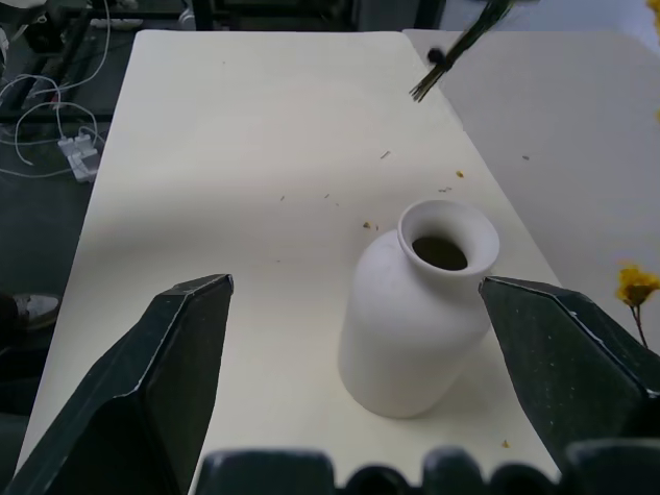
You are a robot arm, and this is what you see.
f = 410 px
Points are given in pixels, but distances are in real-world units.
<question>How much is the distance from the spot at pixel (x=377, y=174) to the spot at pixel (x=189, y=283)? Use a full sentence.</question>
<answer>The Euclidean distance from the spot at pixel (x=377, y=174) to the spot at pixel (x=189, y=283) measures 360 mm.</answer>
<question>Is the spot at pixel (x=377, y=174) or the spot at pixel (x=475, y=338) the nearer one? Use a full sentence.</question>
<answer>Of the spot at pixel (x=377, y=174) and the spot at pixel (x=475, y=338), the shallower in depth is the spot at pixel (x=475, y=338).</answer>
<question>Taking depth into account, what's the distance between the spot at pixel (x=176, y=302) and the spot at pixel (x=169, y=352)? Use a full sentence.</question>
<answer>The Euclidean distance from the spot at pixel (x=176, y=302) to the spot at pixel (x=169, y=352) measures 12 mm.</answer>
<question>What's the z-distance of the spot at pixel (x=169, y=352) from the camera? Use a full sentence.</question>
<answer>The estimated depth of the spot at pixel (x=169, y=352) from the camera is 64 mm.</answer>
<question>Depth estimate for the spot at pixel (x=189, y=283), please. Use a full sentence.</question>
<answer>From the lens, the spot at pixel (x=189, y=283) is about 89 mm away.</answer>
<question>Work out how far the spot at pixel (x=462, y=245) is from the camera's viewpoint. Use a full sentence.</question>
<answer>The spot at pixel (x=462, y=245) has a depth from the camera of 207 mm.</answer>
